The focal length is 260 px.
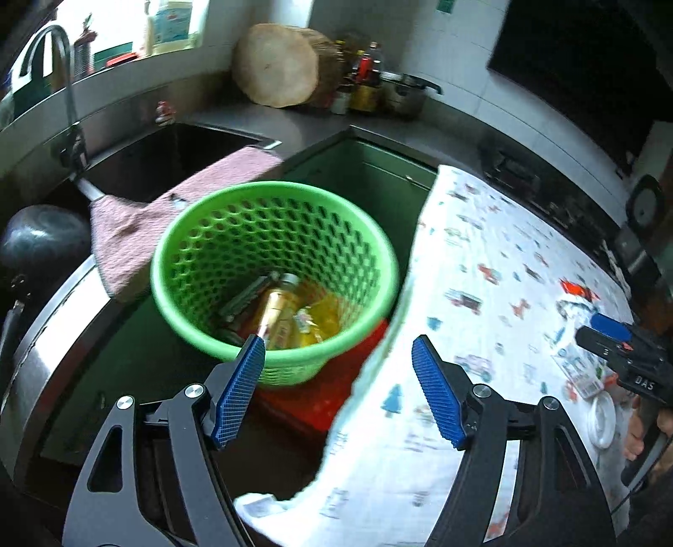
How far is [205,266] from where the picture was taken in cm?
33.6

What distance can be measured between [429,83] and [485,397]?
1.057 metres

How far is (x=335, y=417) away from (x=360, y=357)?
12.3cm

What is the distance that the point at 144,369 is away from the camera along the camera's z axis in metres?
0.284

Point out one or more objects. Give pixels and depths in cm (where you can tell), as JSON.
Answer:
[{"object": "stove", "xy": [547, 189]}, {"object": "pink towel", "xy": [177, 211]}, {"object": "faucet", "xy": [69, 90]}, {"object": "round chopping block", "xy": [278, 63], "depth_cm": 58.9}, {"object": "dark sink", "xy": [168, 156], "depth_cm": 57.2}, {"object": "bottle", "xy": [278, 312], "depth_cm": 37.4}]

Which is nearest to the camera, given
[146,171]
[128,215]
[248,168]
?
[128,215]

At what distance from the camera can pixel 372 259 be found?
1.053ft

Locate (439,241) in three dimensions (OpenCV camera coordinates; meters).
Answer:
(0.149, -0.045, 0.365)

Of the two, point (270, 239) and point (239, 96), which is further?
point (239, 96)

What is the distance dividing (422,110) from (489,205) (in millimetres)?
770

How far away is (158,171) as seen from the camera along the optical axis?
56.0cm

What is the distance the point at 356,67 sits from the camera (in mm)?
700

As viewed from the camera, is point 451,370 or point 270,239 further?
point 270,239

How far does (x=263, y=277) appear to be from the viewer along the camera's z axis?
418 millimetres

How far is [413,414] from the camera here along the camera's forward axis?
0.635 feet

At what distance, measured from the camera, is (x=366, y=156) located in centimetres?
75.1

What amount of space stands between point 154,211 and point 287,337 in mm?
272

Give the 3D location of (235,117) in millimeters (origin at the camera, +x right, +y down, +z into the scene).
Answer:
(-295, -439, 601)
